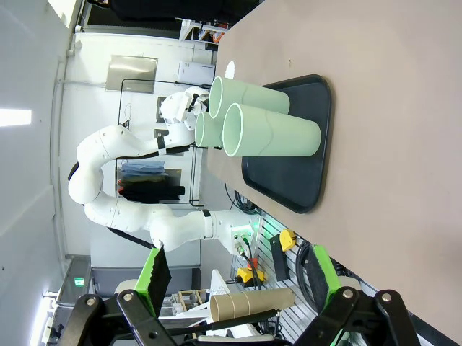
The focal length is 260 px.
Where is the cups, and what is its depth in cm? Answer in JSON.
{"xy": [271, 133], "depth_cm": 39.9}
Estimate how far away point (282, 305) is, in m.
0.725
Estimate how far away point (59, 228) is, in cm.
374.1
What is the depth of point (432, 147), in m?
0.246
